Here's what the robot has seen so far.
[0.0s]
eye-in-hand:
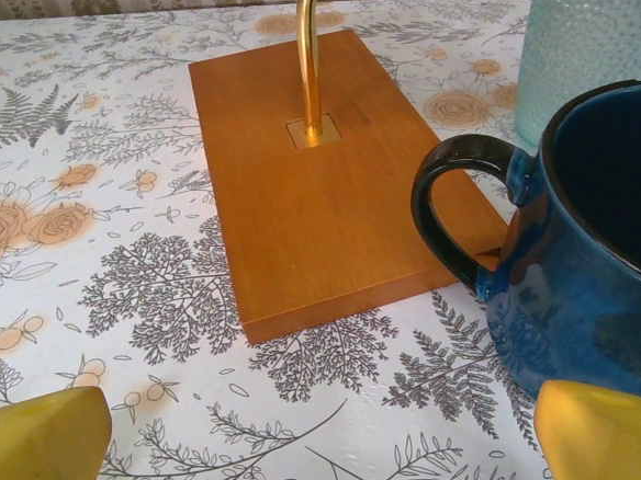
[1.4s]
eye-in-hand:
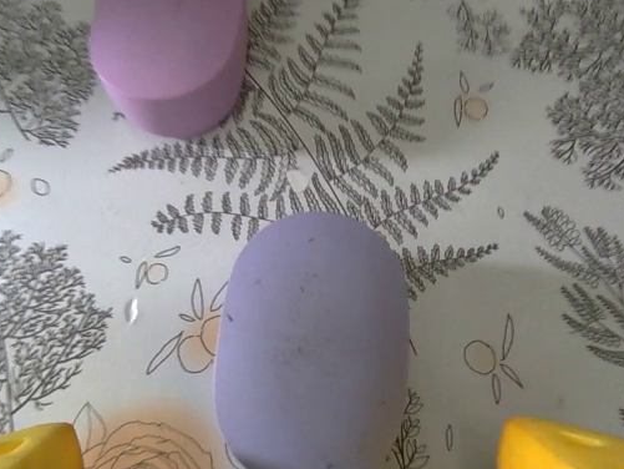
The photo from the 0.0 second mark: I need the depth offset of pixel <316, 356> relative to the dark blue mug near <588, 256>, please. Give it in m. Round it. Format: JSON {"estimate_m": 0.08}
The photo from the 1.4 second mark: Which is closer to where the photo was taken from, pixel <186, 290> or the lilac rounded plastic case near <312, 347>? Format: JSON {"estimate": "lilac rounded plastic case near <312, 347>"}
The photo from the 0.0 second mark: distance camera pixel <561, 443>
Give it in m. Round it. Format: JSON {"estimate_m": 0.09}
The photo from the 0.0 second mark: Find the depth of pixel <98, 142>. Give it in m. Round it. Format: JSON {"estimate_m": 0.27}
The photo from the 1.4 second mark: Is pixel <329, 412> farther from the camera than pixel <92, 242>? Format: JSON {"estimate": false}
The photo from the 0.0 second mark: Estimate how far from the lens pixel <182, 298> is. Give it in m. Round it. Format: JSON {"estimate_m": 0.19}
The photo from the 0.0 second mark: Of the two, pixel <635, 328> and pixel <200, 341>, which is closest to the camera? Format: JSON {"estimate": "pixel <635, 328>"}
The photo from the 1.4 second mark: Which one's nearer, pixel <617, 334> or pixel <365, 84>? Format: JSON {"estimate": "pixel <617, 334>"}
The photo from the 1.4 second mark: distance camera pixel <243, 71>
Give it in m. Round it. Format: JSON {"estimate_m": 0.14}
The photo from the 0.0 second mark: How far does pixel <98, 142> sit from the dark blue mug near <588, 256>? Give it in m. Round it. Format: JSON {"estimate_m": 0.28}
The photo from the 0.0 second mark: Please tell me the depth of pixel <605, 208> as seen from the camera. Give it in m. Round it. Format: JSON {"estimate_m": 0.16}
